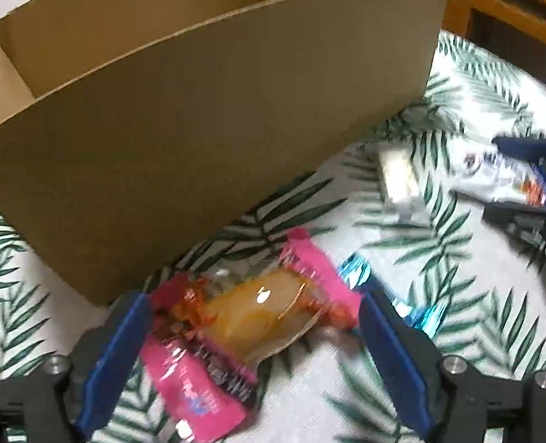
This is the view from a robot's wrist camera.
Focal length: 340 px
- The surface at column 130, row 127 is how far from the camera, in inches? No need to be exact. Spell it out.
- four inches
- In terms of distance from the camera, by what margin does the surface at column 261, row 298 exceed the surface at column 464, row 381, in inches? No need to be exact. Spell it out.
- three inches
- How far off is the surface at column 485, row 47 from whoever took this picture, in inches? No need to be exact. Spell it out.
- forty-seven inches
